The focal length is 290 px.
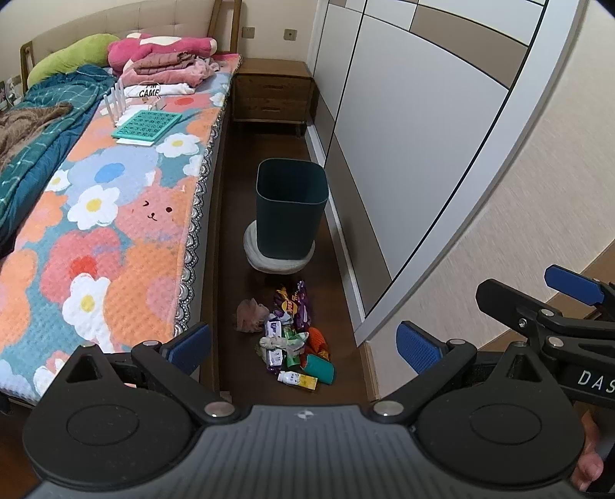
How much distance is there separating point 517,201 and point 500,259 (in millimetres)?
112

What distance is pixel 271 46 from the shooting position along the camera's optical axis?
62.36 inches

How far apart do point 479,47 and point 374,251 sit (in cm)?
71.7

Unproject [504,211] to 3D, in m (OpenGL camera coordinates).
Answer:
(0.360, 0.084, -0.424)

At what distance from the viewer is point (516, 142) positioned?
359 millimetres

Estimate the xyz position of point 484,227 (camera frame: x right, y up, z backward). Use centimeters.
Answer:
(34.8, 5.8, -47.8)

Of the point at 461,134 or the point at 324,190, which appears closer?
the point at 461,134

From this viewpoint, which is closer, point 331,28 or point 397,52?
point 397,52

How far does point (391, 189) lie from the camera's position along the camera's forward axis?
2.730ft

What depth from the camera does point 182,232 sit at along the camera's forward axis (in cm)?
68.5

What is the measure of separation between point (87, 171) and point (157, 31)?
125.2cm

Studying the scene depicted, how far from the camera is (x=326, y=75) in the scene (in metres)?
1.37

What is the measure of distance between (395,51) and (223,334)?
3.700 feet

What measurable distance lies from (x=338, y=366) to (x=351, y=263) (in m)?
0.41

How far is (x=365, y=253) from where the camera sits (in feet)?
3.35

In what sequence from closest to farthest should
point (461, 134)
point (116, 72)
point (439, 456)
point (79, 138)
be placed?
point (439, 456) < point (461, 134) < point (79, 138) < point (116, 72)

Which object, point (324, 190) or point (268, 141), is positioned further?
point (268, 141)

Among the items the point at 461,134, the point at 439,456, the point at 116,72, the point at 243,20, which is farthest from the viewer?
the point at 243,20

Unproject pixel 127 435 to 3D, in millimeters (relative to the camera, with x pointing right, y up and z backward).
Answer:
(-38, -38, -44)

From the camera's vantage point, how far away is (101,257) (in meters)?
0.58

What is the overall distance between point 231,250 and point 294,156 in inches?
31.61

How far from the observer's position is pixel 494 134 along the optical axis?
1.328 feet

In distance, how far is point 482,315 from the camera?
482mm
